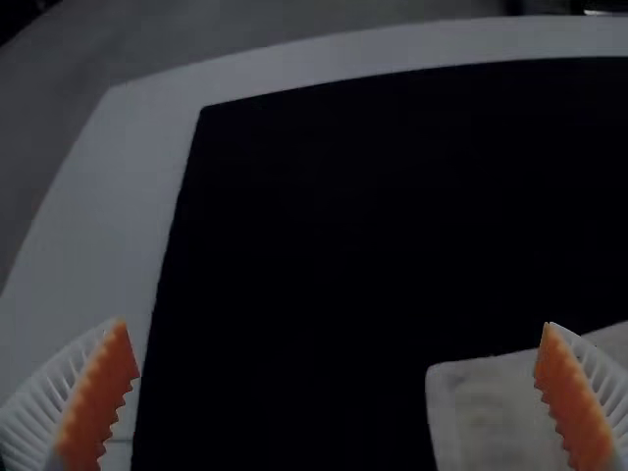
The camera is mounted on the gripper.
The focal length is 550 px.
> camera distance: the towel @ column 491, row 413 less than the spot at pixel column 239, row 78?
Yes
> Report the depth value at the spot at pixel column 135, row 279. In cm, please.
54.0 centimetres, roughly.
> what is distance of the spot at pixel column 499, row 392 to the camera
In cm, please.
That's 37.6 centimetres.
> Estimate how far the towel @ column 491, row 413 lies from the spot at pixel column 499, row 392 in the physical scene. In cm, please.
About 2.0 centimetres, straight-line.
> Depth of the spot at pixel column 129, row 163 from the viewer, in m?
Its depth is about 0.727 metres.
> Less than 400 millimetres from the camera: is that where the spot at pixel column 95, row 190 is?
No
